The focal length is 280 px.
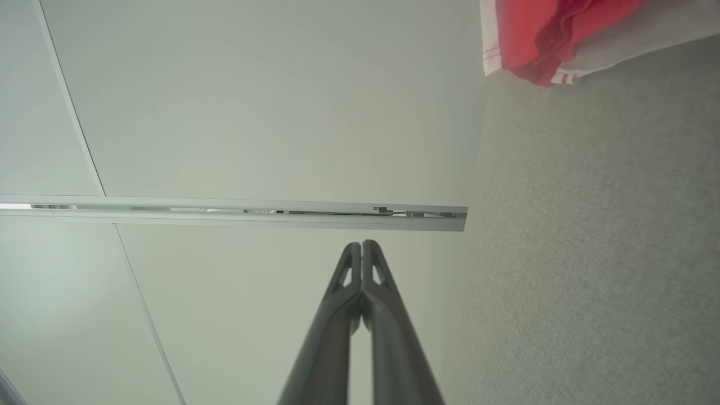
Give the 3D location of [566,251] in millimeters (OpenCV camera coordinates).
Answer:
(155, 37, 202)

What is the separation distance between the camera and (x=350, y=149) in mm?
625

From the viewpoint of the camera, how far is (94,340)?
2.726ft

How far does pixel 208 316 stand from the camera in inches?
31.42

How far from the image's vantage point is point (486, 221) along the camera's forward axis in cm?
35.3

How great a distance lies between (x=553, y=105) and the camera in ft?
0.73

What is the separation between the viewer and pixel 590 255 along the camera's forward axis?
7.06 inches

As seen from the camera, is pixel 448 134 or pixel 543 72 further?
pixel 448 134

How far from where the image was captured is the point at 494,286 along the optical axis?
1.058ft

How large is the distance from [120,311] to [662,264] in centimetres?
111.0

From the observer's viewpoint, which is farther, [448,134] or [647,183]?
[448,134]

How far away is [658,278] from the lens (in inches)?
5.31

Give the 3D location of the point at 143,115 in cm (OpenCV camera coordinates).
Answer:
(-45.6, -18.4, 57.7)

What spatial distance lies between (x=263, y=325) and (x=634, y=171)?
88.6 centimetres

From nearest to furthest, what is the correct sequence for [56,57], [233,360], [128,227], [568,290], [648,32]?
[648,32] < [568,290] < [56,57] < [128,227] < [233,360]

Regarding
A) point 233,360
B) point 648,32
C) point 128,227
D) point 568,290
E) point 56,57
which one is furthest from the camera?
point 233,360

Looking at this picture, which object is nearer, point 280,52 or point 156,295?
point 280,52

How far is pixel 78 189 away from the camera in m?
0.64

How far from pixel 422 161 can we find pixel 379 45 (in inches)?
10.20

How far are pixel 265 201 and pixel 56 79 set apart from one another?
0.50 m

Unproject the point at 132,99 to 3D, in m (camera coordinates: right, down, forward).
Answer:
(-0.471, -0.212, 0.564)

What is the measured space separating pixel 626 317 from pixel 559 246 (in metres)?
0.07

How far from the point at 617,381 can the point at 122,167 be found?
85.8 cm
